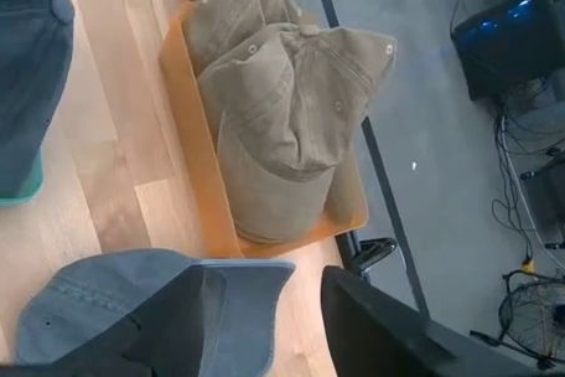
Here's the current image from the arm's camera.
Which way, left or right, should a helper shove the hat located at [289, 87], as seen by the camera, so the gap between it and the gripper shrinks?
left

Looking through the wrist camera, on which side of the gripper would you find the hat: right or left?
right

After turning the picture upside down, would the top button located at [309, 30] end up nearer the bottom edge than the brim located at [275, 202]?
yes

